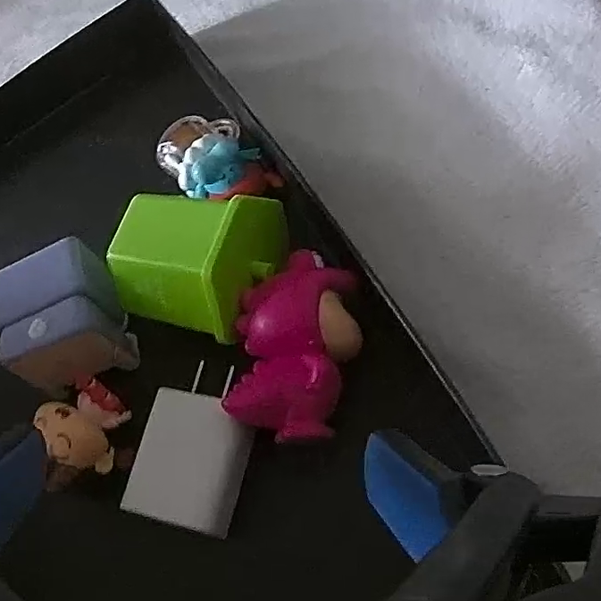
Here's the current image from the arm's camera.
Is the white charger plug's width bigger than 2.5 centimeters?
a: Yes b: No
a
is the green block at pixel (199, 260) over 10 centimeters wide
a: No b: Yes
a
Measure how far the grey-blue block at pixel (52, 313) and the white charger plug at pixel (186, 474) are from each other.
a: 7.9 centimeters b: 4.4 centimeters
a
